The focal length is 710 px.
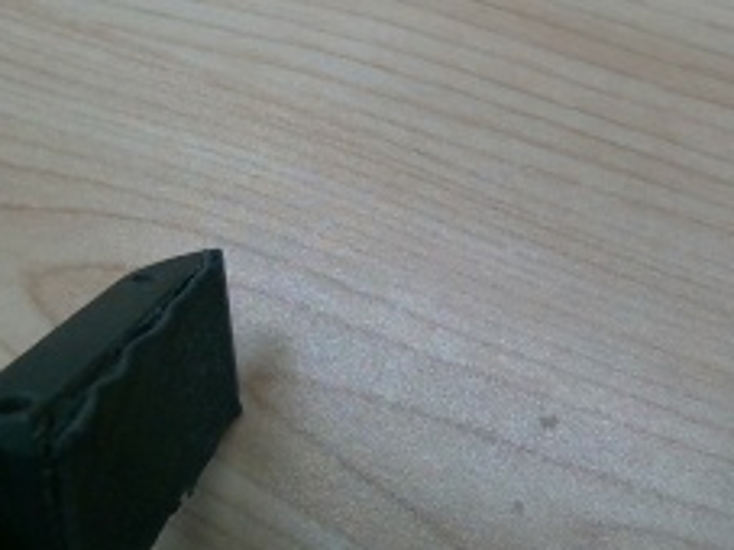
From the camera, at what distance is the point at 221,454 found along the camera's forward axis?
3.98 inches

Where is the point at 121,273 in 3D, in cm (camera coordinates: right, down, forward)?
(-3.6, -0.1, 11.4)

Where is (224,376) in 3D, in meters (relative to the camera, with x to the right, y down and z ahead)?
(-0.017, 0.012, 0.090)

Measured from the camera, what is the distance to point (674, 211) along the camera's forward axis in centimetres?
10.3

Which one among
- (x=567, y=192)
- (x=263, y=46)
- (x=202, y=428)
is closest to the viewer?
(x=202, y=428)

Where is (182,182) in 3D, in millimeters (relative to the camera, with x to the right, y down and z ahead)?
(-29, -15, 119)

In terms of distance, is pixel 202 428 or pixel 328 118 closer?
pixel 202 428

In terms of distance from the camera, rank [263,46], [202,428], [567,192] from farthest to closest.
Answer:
1. [263,46]
2. [567,192]
3. [202,428]

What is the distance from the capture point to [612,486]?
0.296 ft

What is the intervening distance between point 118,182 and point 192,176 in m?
0.012

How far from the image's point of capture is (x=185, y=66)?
0.129 meters

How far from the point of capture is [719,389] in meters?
0.092

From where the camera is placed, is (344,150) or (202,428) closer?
(202,428)

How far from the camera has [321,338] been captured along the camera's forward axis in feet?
0.345

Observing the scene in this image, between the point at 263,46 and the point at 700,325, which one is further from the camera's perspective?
the point at 263,46

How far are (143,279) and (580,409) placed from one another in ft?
0.189

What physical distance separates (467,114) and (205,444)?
0.066 m

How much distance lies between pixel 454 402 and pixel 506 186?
35mm

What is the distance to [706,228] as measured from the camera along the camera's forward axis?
0.101m

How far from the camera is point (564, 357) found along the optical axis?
0.098 m

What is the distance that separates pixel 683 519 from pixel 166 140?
3.87 inches

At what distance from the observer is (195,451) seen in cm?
8.1
